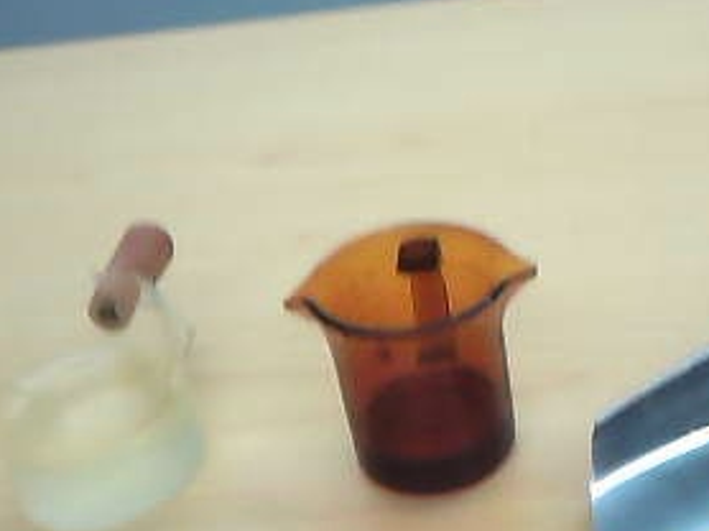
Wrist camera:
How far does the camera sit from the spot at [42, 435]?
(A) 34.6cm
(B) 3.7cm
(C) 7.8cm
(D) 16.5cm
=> A
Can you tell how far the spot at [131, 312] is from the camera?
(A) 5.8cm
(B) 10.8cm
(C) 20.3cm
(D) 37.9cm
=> D
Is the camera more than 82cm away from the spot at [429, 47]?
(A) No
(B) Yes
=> A
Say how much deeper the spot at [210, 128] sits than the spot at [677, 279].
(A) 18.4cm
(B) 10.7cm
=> A
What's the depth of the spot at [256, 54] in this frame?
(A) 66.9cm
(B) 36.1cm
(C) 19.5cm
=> A
